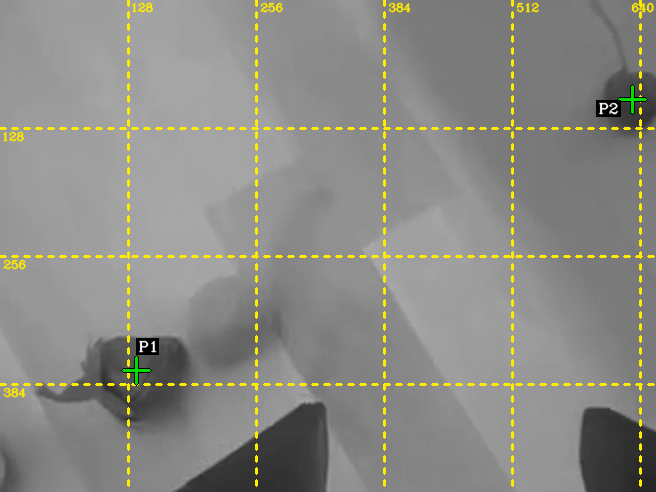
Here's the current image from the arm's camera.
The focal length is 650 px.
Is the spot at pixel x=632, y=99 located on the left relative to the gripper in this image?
nope
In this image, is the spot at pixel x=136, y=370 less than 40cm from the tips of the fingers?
yep
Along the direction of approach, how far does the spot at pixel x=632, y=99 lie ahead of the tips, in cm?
approximately 18.6cm
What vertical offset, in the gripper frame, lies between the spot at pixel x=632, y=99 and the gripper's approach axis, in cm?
5.3cm up
